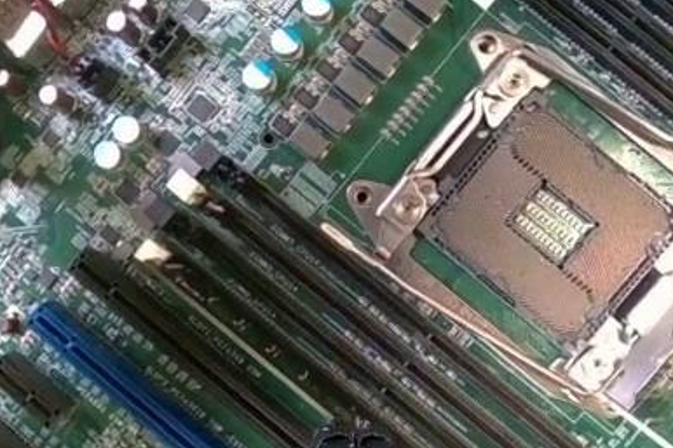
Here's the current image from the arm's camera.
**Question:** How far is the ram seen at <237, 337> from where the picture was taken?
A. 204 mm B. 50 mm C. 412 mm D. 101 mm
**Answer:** A.

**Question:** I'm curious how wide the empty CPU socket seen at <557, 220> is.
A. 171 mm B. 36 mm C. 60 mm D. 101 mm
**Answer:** C.

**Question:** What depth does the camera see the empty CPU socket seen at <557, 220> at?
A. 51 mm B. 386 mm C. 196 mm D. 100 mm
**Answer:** C.

